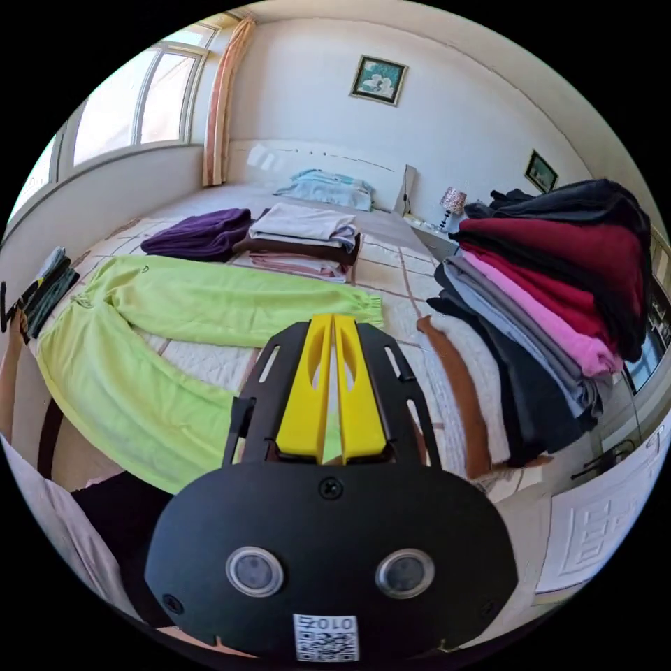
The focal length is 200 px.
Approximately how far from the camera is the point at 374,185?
5.246 ft

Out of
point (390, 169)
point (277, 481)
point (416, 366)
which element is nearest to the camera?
point (277, 481)

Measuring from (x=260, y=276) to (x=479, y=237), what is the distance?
0.499 meters

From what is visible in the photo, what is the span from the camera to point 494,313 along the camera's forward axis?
0.210 m

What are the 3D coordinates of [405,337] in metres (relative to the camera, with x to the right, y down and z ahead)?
(0.165, -0.011, 0.446)

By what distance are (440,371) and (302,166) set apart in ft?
7.312

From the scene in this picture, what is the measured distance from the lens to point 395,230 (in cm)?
112.4

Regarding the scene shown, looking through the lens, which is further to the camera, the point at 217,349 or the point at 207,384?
the point at 217,349

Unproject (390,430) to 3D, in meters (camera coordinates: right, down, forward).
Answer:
(0.020, 0.031, 0.064)

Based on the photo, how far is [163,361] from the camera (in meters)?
0.266

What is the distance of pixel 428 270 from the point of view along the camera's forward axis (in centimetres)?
76.9

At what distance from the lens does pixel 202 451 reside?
0.202 m

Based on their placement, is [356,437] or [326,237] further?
[326,237]

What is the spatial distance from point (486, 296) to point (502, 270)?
46 millimetres

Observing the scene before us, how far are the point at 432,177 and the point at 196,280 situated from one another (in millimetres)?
2317

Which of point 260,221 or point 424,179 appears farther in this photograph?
point 424,179

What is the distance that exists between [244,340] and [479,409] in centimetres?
40.9

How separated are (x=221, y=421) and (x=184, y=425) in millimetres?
65

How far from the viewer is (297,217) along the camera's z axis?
49.3 cm

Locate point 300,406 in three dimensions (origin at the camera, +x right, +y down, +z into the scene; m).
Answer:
(-0.013, 0.024, 0.071)

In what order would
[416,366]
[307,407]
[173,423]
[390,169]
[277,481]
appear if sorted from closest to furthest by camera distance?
1. [277,481]
2. [307,407]
3. [173,423]
4. [416,366]
5. [390,169]

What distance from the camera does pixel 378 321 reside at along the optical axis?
42.0 cm

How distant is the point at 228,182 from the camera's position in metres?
1.552
